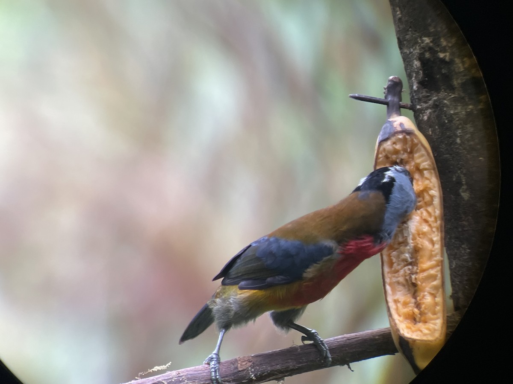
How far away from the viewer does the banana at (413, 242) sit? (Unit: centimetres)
34.7
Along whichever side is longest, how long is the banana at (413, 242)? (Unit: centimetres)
19.0
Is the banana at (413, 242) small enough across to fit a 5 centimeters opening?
Yes
